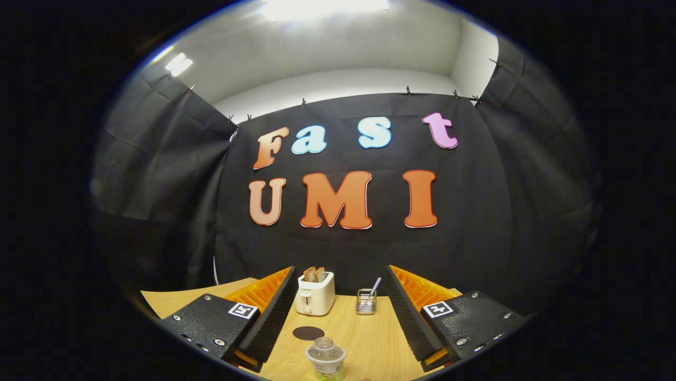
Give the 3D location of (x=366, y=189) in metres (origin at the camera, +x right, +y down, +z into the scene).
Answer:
(0.113, -0.043, 0.787)

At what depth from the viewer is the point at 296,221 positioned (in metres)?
0.85

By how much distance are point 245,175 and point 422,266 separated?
4.097 ft

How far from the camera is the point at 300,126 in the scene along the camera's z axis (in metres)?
1.07

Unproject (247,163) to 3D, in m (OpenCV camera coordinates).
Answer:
(-0.695, -0.284, 1.125)

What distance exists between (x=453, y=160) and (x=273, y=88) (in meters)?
2.42

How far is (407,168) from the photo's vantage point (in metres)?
0.77

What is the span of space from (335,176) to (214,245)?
1.08m

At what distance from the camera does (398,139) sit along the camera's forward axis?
82.2 centimetres

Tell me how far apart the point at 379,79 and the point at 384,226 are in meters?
1.86

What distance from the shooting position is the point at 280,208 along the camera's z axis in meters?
0.90

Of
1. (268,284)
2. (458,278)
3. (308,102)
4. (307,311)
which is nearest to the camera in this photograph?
(268,284)

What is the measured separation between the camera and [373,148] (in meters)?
0.84

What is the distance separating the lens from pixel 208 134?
1.10 metres

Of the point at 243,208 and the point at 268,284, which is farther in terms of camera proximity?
the point at 243,208

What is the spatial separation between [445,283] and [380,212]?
507 millimetres

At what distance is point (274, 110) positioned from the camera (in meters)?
1.43

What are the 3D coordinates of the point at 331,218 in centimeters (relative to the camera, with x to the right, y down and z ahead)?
(-5.0, 11.1, 79.4)

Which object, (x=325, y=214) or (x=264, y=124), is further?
(x=264, y=124)

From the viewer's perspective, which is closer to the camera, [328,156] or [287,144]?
[328,156]

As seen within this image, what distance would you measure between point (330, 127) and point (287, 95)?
127.2cm

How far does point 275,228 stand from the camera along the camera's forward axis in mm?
885

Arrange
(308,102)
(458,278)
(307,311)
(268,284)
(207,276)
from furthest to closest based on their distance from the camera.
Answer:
(308,102), (207,276), (458,278), (307,311), (268,284)
